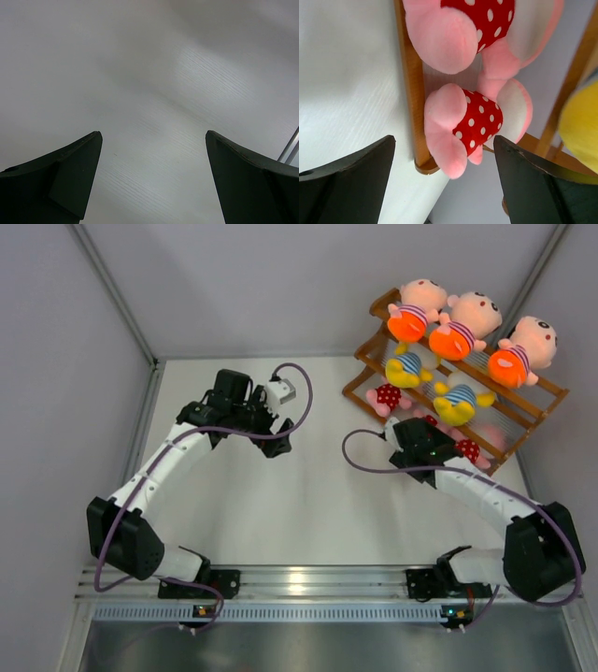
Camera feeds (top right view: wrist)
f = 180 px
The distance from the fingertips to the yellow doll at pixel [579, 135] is 9.3 centimetres.
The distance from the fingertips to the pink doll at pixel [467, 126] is 5.9 centimetres.
